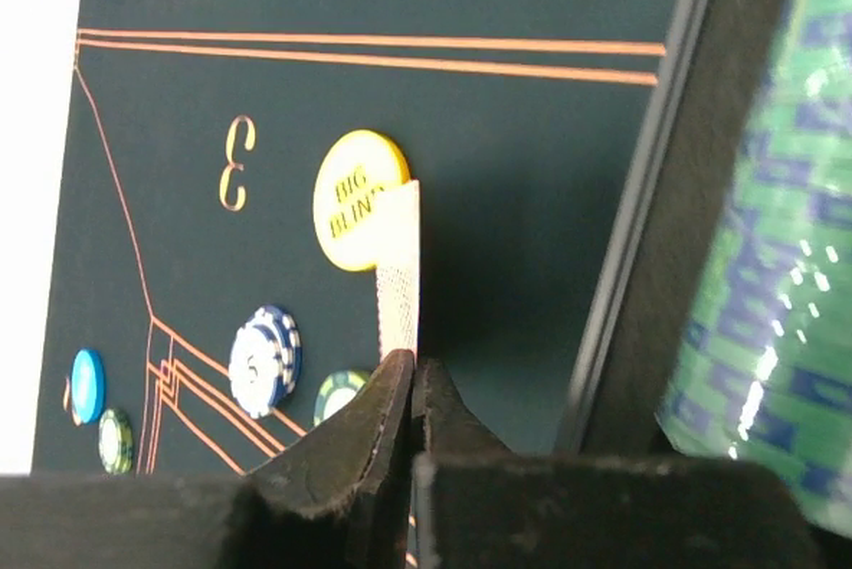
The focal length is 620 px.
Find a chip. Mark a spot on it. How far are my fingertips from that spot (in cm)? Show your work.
Where the fingertips would meet: pixel (415, 366), depth ≈ 14.9 cm
Chip: pixel (363, 169), depth ≈ 22.4 cm
Ahead = object depth − fingertip depth = 22.4 − 14.9 = 7.5 cm
Right of the fingertips ≈ -2.2 cm
Down from the fingertips ≈ -6.2 cm
Total distance = √(ahead² + right² + down²) = √(7.5² + (-2.2)² + (-6.2)²) = 10.0 cm
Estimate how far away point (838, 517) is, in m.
0.070
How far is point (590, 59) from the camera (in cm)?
16.7
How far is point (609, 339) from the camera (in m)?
0.106
